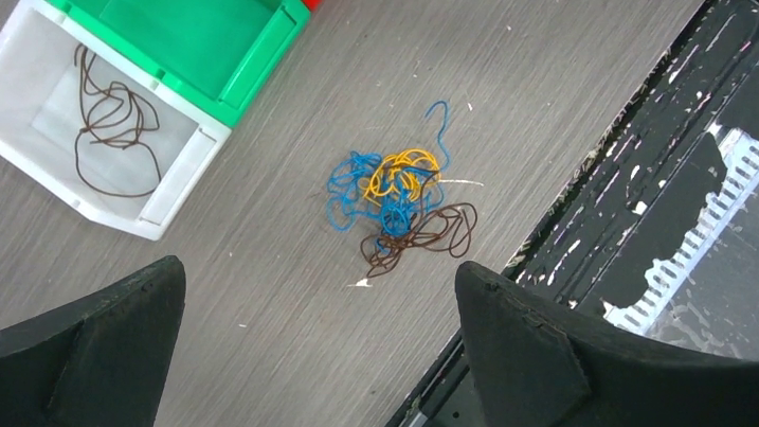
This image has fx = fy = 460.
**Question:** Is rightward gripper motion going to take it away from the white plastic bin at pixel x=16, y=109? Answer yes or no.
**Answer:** yes

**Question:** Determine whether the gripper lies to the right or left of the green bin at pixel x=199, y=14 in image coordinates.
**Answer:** right

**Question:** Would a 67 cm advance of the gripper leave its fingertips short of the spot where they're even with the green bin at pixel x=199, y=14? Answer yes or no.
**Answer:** no

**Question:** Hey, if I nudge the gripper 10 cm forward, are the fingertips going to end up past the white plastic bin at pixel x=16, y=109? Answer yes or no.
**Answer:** no

